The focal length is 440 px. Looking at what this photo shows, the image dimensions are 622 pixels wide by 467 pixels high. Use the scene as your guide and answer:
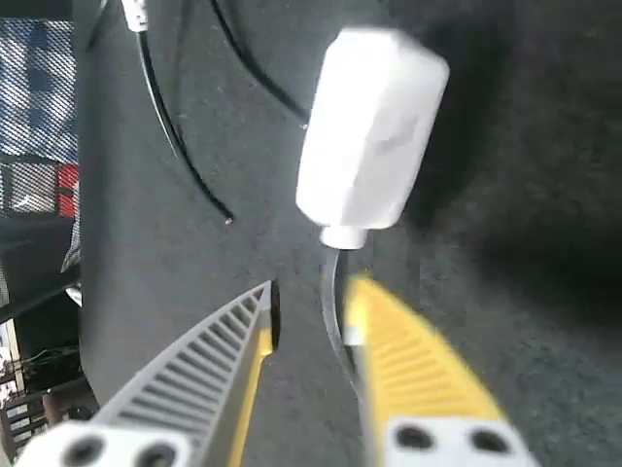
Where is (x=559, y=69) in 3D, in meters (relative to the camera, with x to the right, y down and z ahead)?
(0.061, -0.037, 0.104)

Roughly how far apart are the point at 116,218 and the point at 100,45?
0.503 feet

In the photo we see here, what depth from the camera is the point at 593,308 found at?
0.107 meters

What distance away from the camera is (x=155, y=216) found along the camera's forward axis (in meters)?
0.338

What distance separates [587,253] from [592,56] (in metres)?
0.045

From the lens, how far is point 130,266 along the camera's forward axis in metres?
0.412

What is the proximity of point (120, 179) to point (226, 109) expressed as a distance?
0.203 m

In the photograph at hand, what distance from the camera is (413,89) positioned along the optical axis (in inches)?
4.22

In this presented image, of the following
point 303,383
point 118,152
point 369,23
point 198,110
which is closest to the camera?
point 369,23

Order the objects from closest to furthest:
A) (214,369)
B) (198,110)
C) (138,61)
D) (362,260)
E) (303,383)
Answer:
(214,369) < (362,260) < (303,383) < (198,110) < (138,61)

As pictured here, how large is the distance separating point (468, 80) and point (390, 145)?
32 millimetres

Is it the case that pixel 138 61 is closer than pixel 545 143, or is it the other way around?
pixel 545 143

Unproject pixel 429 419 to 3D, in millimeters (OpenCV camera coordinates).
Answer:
(22, 33, 77)

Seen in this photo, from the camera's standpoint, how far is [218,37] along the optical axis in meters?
0.220

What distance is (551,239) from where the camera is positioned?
112 mm

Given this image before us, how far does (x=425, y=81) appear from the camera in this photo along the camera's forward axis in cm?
10.7

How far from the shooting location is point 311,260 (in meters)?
0.192

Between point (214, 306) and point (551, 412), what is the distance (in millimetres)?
203

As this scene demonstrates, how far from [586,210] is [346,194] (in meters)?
0.057

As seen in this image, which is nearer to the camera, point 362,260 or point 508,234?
point 508,234

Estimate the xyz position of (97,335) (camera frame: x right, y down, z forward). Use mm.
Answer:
(-271, 142, 592)

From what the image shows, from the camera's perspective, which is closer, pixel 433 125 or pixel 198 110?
pixel 433 125

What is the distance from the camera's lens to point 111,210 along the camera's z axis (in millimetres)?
432
